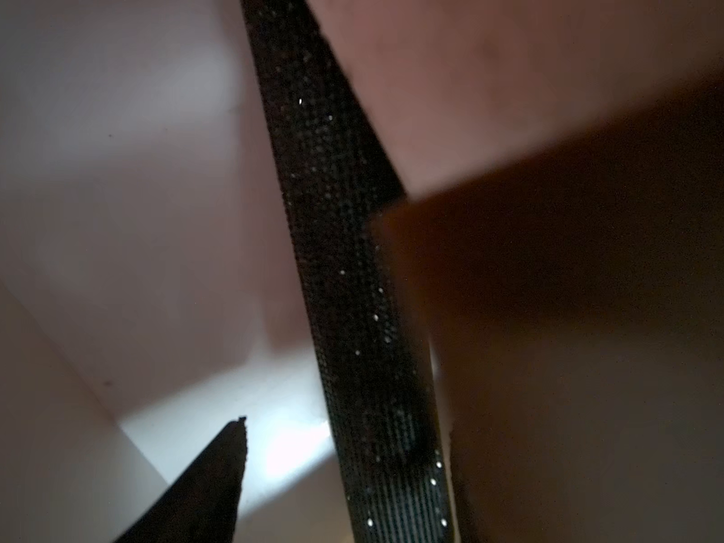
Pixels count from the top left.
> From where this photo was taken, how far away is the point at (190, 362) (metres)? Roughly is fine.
0.12
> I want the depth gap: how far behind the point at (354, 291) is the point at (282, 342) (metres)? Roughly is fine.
0.03
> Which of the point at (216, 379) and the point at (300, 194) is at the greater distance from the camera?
point at (216, 379)
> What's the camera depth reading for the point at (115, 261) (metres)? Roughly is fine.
0.11
